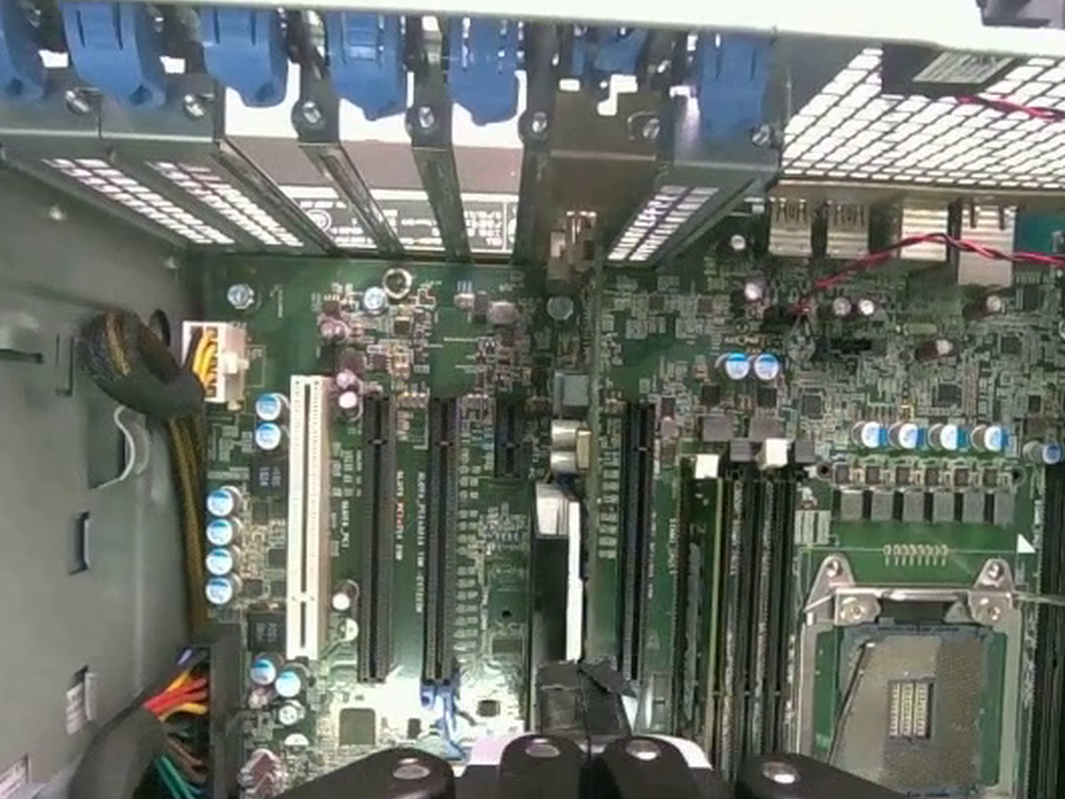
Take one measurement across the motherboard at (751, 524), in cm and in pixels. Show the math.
Actual span: about 27.5 cm
Endpoints: (209, 503), (1056, 536)
Span in the image = sqrt((1056 - 209)^2 + (536 - 503)^2) = 848 px
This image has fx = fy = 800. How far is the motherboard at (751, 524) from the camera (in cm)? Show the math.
Distance = focal length * actual span / span in the image = 800 * 27.5 / 848 = 25.9 cm
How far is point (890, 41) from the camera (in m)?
0.105
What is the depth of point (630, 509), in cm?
25.4
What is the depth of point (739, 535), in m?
0.257
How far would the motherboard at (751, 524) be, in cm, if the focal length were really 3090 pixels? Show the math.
Distance = focal length * actual span / span in the image = 3090 * 27.5 / 848 = 100.2 cm
